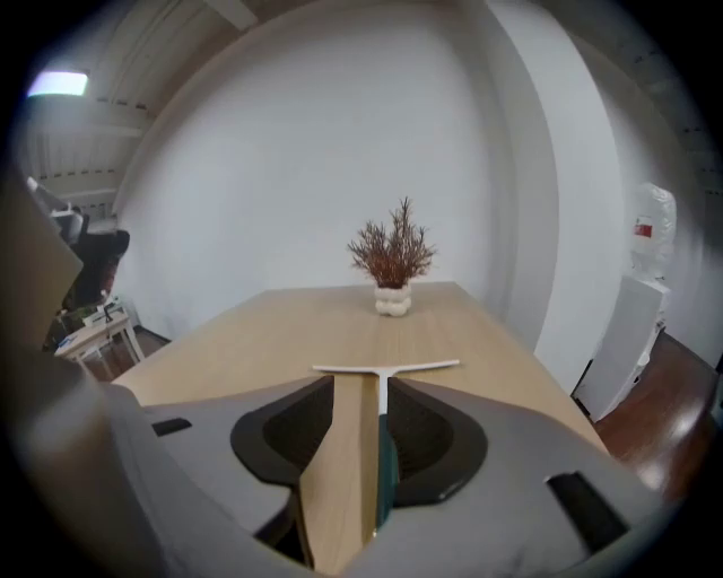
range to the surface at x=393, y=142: 0.622 metres
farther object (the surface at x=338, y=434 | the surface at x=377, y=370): The surface at x=377, y=370
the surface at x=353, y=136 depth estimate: 0.636 metres
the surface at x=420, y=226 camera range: 0.742 metres
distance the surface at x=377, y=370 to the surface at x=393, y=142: 0.873 metres
